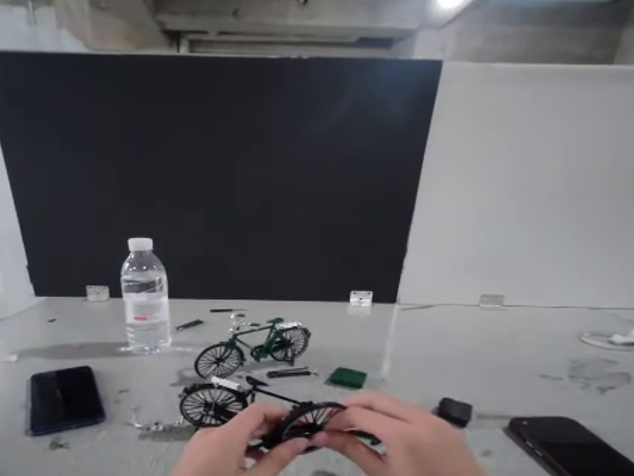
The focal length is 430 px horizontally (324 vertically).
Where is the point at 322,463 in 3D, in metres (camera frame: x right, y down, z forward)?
(0.006, 0.280, 0.363)

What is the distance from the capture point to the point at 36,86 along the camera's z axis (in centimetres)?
83.4

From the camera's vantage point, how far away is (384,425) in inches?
11.33

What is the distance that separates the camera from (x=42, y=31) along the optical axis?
1.904m

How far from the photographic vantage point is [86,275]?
0.905m

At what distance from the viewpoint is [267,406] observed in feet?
1.009

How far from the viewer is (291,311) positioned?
877 millimetres

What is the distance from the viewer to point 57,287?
34.94 inches

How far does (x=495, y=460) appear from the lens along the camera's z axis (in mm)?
395

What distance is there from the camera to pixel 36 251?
0.853 m
